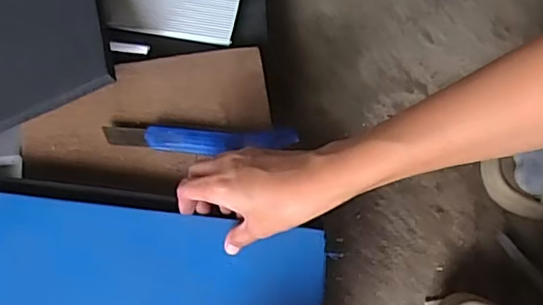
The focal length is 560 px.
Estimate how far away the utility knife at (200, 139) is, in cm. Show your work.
Opposite edges: (105, 138), (298, 144)
Real size across the line of sight ≈ 17.5 cm
Size in the image = √((298 − 105)² + (144 − 138)²) = 193 px
Depth = focal length × real size ÷ size in the image = 560 × 17.5 ÷ 193 = 50.8 cm
